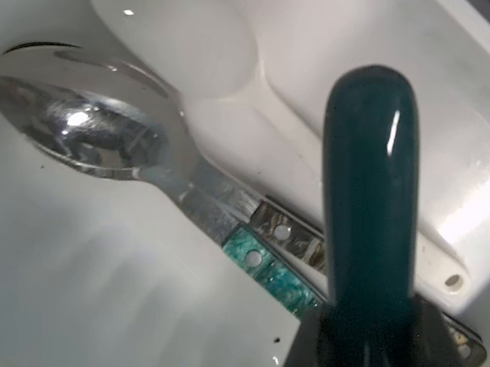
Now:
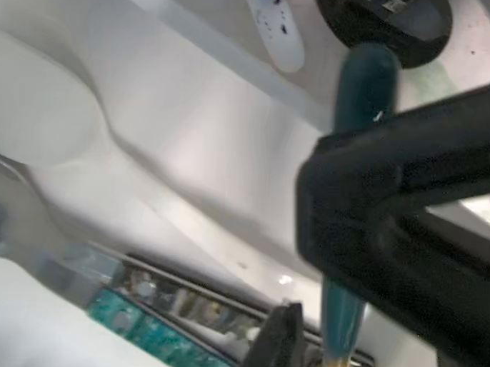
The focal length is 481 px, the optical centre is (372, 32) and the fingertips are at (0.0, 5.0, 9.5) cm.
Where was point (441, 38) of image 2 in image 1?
out of view
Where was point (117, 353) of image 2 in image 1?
[240, 293]
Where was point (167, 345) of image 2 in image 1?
[292, 291]
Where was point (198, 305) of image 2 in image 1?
[328, 257]
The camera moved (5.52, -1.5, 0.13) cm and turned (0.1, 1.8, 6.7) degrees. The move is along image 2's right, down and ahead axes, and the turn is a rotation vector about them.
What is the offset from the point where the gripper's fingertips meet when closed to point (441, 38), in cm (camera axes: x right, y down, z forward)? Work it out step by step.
Same point in image 1: out of view, so can't triangulate
Depth ≈ 18.2 cm
Right of the camera = (x - centre x) · depth / focal length = (441 - 372) · 18.2 / 481 = 2.6 cm
Down from the camera = (y - centre y) · depth / focal length = (38 - 32) · 18.2 / 481 = 0.2 cm
Offset = (right, down, depth) - fingertips = (2.6, 0.2, 18.2) - (0.0, 5.0, 9.5) = (2.6, -4.8, 8.7) cm
Between the fingers? no
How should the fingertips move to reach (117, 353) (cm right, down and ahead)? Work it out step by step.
Same point in image 1: (240, 293)
Lens distortion: small
Corrected for the turn = (240, 293) rotated by (-0.1, -1.8, -6.7) degrees = (255, 311)
Disparity in x = 255 - 117 = 138 px
Pixels from centre = 255 - 372 = -117 px
Depth = (focal length · move right - pixels from centre · move ahead) / disparity = (481 · 5.52 - (-117) · 0.13) / 138 = (2655.12 - (-15.21)) / 138 = 2670.33 / 138 = 19.4 cm
Right of the camera ≈ -10.3 cm
Down from the camera ≈ 12.1 cm
Offset = (right, down, depth) - fingertips = (-10.3, 12.1, 19.4) - (0.0, 5.0, 9.5) = (-10.3, 7.1, 9.9) cm
Between the fingers? no
